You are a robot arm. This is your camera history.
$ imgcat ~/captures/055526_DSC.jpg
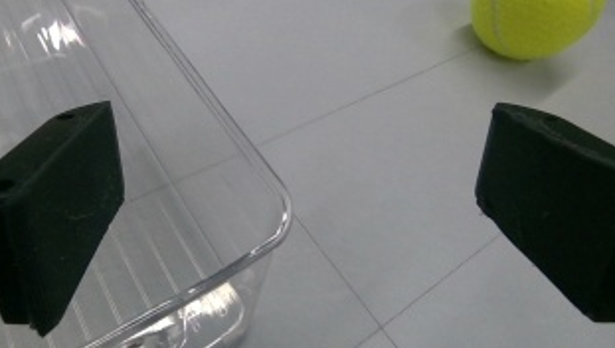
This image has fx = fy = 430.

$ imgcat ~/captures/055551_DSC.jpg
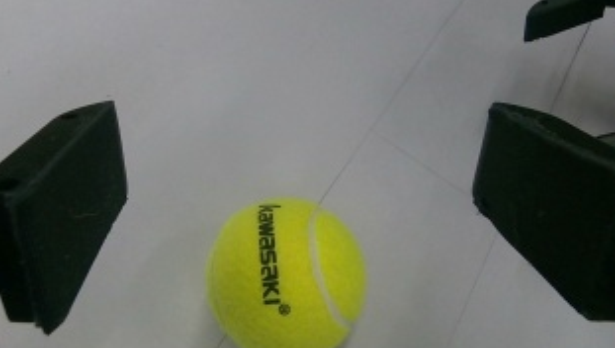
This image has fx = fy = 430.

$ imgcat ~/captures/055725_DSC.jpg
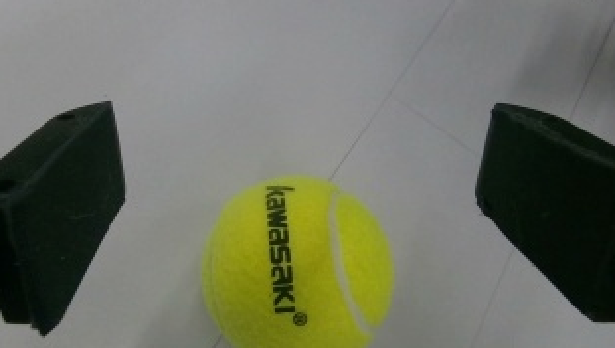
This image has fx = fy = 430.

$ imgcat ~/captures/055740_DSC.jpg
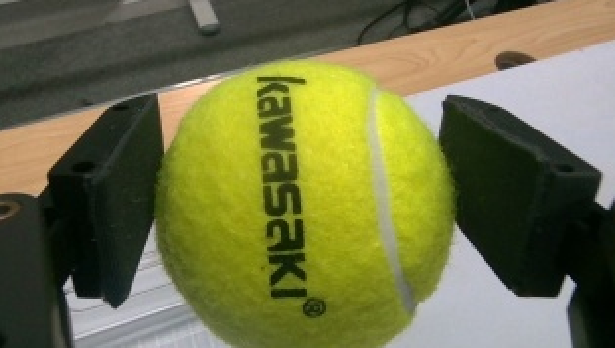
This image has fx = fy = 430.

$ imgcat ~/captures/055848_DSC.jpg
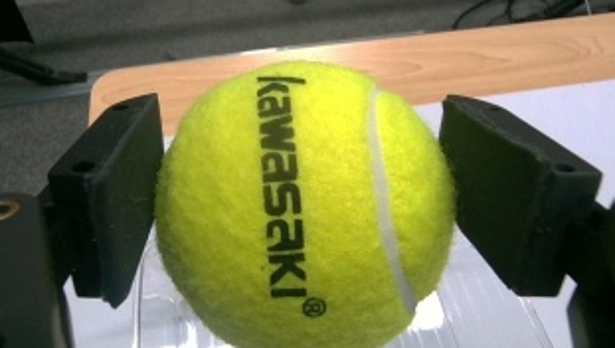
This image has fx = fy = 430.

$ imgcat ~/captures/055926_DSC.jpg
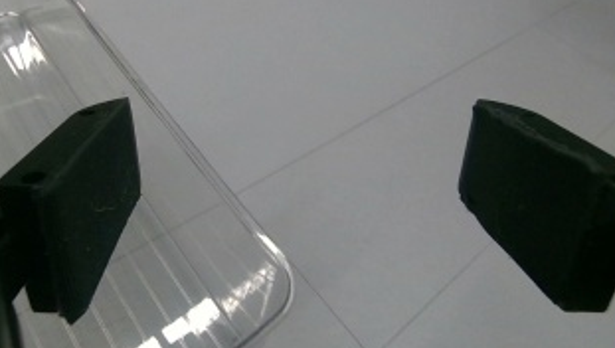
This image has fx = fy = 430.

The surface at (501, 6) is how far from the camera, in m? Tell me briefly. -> About 0.374 m from the camera.
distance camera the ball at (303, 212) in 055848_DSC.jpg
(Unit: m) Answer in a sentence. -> It's about 0.064 m away.
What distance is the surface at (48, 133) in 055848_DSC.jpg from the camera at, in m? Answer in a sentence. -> It's 1.096 m away.
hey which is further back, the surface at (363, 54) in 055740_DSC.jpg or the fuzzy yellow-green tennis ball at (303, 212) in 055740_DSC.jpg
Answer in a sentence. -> The surface at (363, 54) in 055740_DSC.jpg is further.
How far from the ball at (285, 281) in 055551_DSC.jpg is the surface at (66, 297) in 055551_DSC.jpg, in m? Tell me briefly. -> About 0.087 m.
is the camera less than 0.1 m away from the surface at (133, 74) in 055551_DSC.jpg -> no
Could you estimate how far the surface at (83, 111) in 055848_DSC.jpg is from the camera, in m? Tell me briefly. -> Estimated at 1.147 m.
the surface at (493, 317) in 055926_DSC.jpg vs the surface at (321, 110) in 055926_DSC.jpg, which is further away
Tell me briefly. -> The surface at (321, 110) in 055926_DSC.jpg, by depth.
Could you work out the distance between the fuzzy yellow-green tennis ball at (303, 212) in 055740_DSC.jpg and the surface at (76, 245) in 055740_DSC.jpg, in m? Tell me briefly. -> Straight line: 0.043 m.
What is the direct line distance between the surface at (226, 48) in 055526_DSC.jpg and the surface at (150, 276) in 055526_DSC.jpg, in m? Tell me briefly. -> About 0.133 m, straight-line.
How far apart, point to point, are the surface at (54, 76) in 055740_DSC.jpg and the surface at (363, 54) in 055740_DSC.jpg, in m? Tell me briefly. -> roughly 1.240 m
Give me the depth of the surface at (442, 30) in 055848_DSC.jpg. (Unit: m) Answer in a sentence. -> The camera is 1.451 m from the surface at (442, 30) in 055848_DSC.jpg.
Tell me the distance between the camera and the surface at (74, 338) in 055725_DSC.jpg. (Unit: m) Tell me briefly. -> Somewhere near 0.156 m.
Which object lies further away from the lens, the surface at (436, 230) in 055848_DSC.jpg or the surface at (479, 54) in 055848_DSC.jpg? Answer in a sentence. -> The more distant is the surface at (479, 54) in 055848_DSC.jpg.
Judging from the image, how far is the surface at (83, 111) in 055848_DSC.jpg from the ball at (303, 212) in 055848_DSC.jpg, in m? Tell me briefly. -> Around 1.263 m.
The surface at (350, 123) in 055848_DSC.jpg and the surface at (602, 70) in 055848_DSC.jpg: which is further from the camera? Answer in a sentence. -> It's the surface at (602, 70) in 055848_DSC.jpg.
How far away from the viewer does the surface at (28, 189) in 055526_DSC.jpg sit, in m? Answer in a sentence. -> That's 0.062 m.
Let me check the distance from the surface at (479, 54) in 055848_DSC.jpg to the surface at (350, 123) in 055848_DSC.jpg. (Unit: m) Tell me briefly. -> About 0.392 m, straight-line.
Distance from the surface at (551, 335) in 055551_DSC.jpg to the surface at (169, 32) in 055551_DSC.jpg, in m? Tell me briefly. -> Approximately 0.279 m.
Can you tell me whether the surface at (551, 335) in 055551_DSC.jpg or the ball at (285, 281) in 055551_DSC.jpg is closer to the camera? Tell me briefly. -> The ball at (285, 281) in 055551_DSC.jpg, by the look of it.
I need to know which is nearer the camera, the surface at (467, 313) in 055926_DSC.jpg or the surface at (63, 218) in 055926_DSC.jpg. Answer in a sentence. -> The surface at (63, 218) in 055926_DSC.jpg is closer to the camera.
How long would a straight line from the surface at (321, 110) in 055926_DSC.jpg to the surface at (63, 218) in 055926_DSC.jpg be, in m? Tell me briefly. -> Somewhere around 0.192 m.
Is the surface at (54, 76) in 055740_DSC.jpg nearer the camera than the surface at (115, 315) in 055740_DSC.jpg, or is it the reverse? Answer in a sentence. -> The surface at (115, 315) in 055740_DSC.jpg is closest.
